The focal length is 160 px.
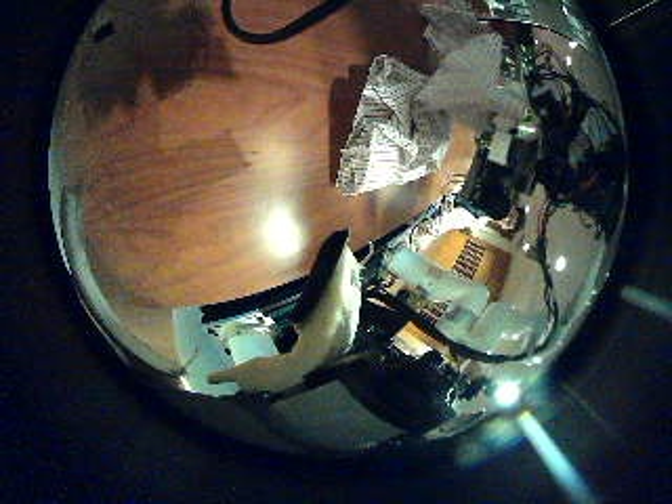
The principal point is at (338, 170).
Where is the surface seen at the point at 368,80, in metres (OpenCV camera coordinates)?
(0.028, -0.083, 0.134)

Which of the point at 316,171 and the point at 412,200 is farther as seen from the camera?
the point at 412,200

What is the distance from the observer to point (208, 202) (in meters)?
0.096

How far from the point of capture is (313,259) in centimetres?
17.7

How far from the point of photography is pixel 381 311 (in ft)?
1.191

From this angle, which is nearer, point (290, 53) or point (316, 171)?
point (290, 53)

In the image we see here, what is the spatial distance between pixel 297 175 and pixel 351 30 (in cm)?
14.9

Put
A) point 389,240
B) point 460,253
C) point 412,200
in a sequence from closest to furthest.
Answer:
point 412,200 < point 389,240 < point 460,253

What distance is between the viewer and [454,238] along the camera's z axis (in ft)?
14.957

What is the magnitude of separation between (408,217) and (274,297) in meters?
0.313

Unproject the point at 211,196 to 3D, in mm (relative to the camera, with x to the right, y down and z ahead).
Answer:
(-93, 19, 96)

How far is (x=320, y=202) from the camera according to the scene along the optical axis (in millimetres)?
157

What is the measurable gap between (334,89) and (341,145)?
0.053 metres

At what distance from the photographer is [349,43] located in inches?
4.92

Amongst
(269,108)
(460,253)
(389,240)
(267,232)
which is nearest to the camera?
(269,108)

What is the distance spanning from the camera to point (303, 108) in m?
0.121

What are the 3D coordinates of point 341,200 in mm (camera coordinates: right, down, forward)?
(3, 34, 174)

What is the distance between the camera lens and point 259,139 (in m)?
0.108

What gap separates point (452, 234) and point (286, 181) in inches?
260.02

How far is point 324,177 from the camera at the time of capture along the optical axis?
0.499ft

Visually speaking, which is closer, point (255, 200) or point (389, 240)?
point (255, 200)

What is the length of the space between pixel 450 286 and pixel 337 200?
1.336 ft
